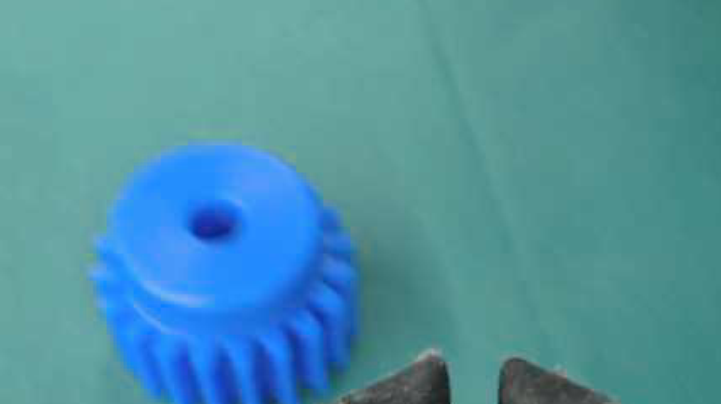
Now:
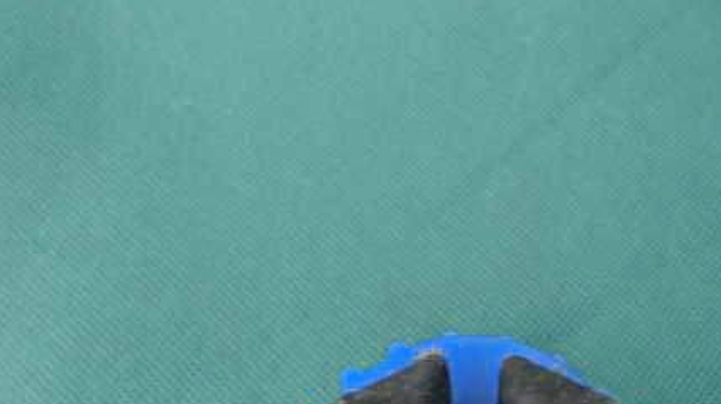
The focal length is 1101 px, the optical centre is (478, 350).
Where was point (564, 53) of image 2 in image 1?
[294, 31]
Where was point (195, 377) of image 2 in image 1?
[52, 247]
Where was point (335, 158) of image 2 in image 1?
[139, 109]
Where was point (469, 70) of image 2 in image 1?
[228, 48]
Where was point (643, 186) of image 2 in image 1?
[354, 103]
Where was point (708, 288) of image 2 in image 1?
[402, 157]
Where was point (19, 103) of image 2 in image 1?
out of view
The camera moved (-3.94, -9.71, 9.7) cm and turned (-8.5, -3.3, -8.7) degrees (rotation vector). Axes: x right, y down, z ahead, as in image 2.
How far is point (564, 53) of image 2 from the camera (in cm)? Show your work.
Same point in image 1: (294, 31)
Lens distortion: small
With the camera's turn undone = (294, 31) rotated by (8.5, 3.3, 8.7) degrees = (415, -173)
Disparity in y = -173 - 53 = -226 px
Pixels from centre = -173 - 350 = -523 px
Depth = (focal length × move down - pixels from centre × move ahead) / disparity = (1101 × (-9.71) - (-523) × 9.7) / (-226) = (-10690.71 - (-5073.1)) / (-226) = -5617.61 / (-226) = 24.9 cm
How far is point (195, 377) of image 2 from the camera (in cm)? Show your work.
Same point in image 1: (52, 247)
Lens distortion: small
With the camera's turn undone = (52, 247) rotated by (8.5, 3.3, 8.7) degrees = (145, 23)
Disparity in y = 23 - 377 = -354 px
Pixels from centre = 23 - 350 = -327 px
Depth = (focal length × move down - pixels from centre × move ahead) / disparity = (1101 × (-9.71) - (-327) × 9.7) / (-354) = (-10690.71 - (-3171.9)) / (-354) = -7518.81 / (-354) = 21.2 cm
